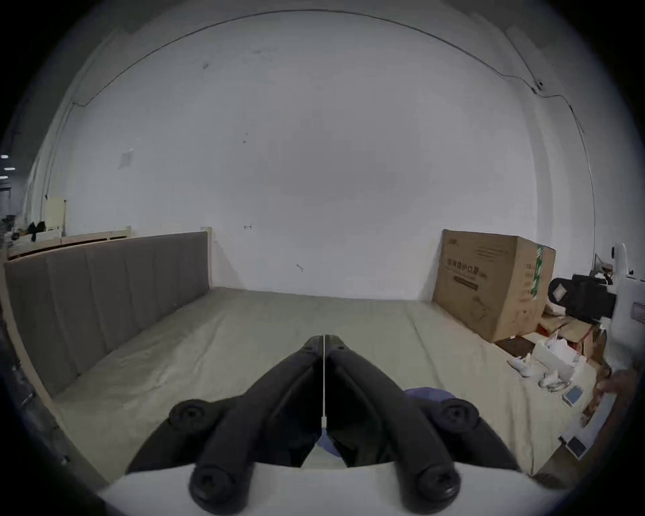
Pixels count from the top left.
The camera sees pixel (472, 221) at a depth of 111.8 cm.
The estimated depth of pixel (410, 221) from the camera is 111.2 cm.
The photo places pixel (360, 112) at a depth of 98.0 cm.
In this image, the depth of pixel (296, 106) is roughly 96.6 cm.
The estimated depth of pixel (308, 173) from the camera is 105.0 cm.
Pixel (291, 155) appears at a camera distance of 102.7 cm.
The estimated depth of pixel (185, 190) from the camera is 103.2 cm.
